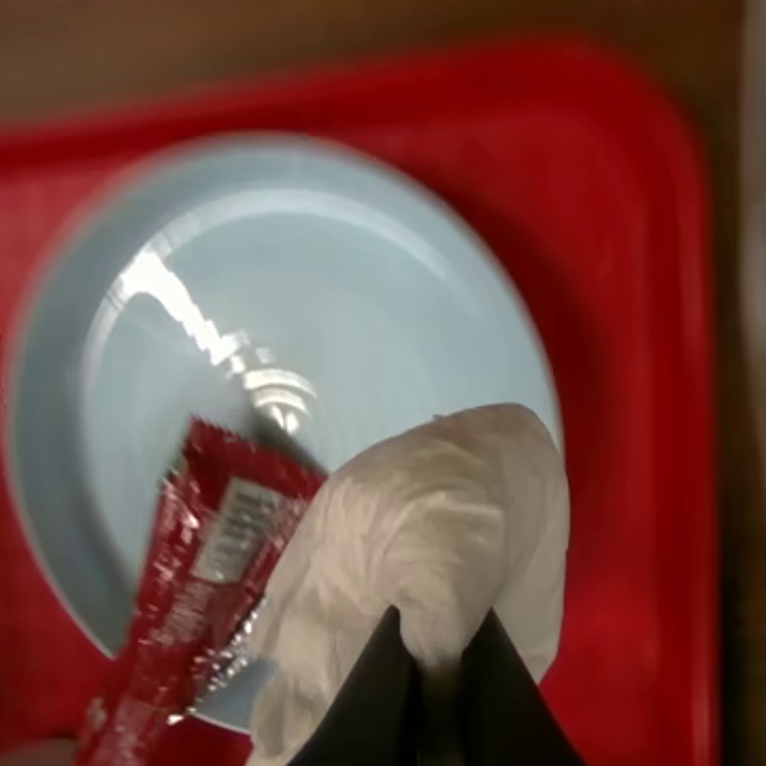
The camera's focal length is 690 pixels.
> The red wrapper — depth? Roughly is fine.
8 in
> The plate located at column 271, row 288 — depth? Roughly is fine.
9 in
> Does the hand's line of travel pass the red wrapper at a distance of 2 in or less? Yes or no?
No
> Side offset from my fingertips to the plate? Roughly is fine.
Left: 2 in
